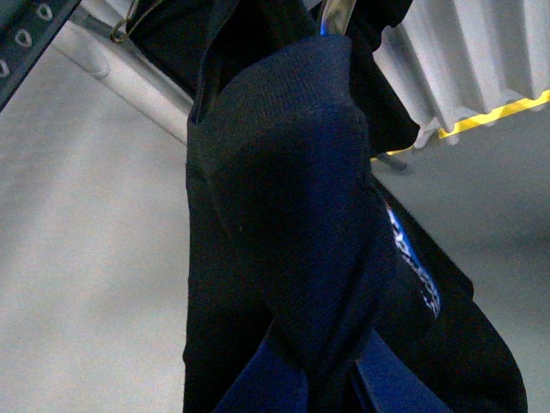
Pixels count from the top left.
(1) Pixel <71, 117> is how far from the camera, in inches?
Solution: 7.7 in.
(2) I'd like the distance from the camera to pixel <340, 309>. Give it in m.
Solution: 0.070 m.
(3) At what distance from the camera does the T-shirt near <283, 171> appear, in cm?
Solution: 6.9 cm.
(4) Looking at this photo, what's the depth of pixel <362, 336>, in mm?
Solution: 69 mm.
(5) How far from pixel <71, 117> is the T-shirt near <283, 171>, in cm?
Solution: 18.0 cm.
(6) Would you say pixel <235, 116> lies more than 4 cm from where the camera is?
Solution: Yep.
